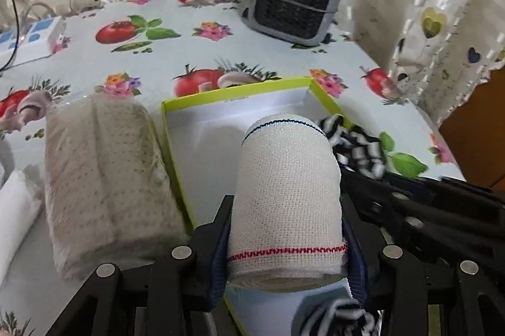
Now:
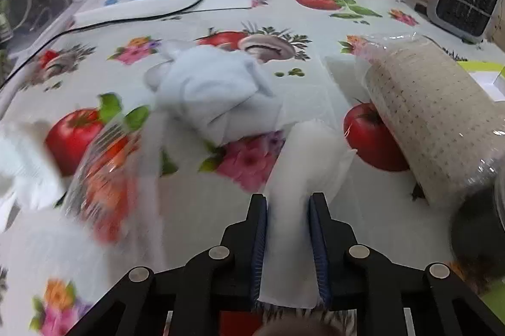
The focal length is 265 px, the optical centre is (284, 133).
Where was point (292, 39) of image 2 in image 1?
[56, 92]
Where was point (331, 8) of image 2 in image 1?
[125, 38]
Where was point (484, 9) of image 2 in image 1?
[317, 6]
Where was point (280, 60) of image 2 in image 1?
[35, 121]
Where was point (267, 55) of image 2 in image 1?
[30, 115]
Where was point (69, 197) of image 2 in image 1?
out of view
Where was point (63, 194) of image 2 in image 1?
out of view
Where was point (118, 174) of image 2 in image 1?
out of view
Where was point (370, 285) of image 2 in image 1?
on the gripper
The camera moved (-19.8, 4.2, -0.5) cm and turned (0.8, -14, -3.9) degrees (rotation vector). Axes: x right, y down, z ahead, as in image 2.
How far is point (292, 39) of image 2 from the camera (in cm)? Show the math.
Same point in image 1: (56, 92)
Lens distortion: too large to triangulate
Estimated depth ~ 26.8 cm
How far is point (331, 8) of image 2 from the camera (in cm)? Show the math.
Same point in image 1: (125, 38)
Lens distortion: too large to triangulate
Estimated depth ~ 34.1 cm
